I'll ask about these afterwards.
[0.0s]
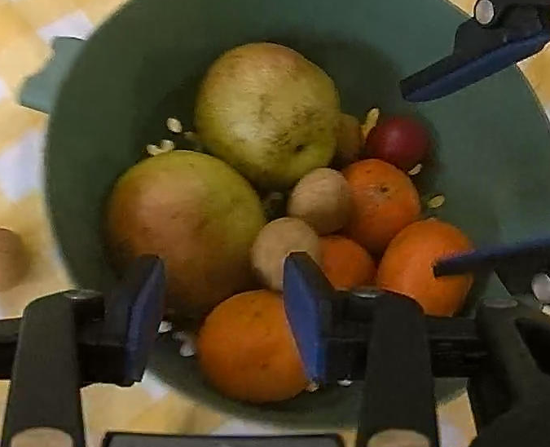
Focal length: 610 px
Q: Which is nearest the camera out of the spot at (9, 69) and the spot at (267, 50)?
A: the spot at (267, 50)
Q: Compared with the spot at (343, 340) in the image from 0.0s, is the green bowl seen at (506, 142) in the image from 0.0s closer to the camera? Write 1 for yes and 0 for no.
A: 0
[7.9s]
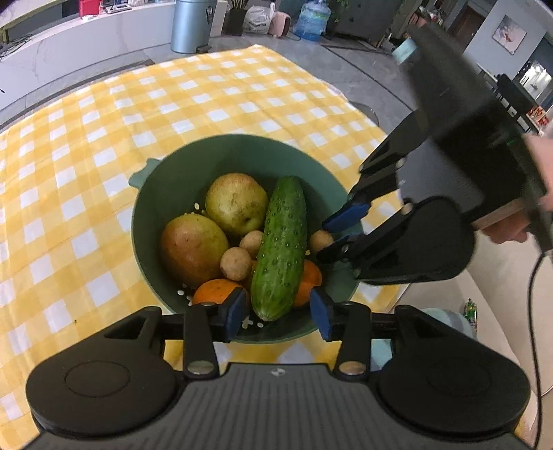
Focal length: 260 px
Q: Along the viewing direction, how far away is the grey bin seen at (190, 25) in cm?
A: 107.3 cm
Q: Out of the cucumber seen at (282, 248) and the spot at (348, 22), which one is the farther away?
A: the spot at (348, 22)
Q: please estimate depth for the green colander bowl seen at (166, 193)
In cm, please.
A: 21.5 cm
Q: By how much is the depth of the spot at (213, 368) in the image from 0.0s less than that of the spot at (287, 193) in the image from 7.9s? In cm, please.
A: 3.1 cm
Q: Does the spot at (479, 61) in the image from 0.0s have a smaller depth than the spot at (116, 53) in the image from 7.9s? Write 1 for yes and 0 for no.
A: 1
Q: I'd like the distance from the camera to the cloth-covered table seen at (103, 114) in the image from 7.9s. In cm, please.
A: 30.8 cm
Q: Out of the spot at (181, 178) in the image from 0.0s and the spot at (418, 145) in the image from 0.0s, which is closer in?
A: the spot at (181, 178) in the image from 0.0s
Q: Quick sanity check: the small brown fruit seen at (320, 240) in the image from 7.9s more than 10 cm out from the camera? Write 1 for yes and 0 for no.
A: 1
